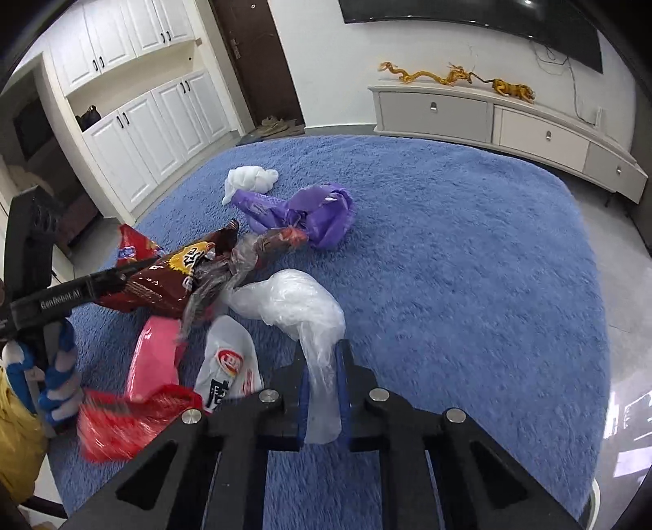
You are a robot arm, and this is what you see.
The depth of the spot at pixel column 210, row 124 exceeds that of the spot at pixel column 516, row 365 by 186.0cm.
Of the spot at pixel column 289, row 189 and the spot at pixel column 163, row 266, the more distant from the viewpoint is the spot at pixel column 289, row 189.
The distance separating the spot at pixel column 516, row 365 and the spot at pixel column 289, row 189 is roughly 24.8cm.
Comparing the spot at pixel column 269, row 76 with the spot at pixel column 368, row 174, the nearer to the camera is the spot at pixel column 368, row 174.
